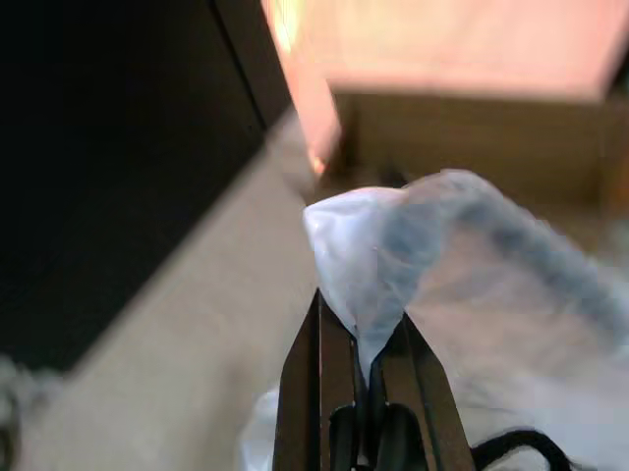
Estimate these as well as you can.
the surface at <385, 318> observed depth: 7.7 centimetres
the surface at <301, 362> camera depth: 7.4 centimetres
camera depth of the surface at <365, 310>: 7.9 centimetres
